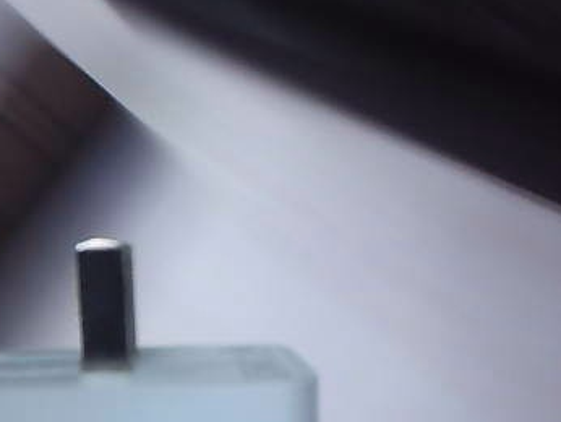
> camera to the surface at (26, 174) distance pls
Answer in centimetres. Just the number.
27.6
> How far is the surface at (370, 80) from where the picture was taken? Answer in centimetres. Just the number.
22.0
> The surface at (44, 2) or the surface at (44, 146): which one is nearer the camera?
surface at (44, 146)
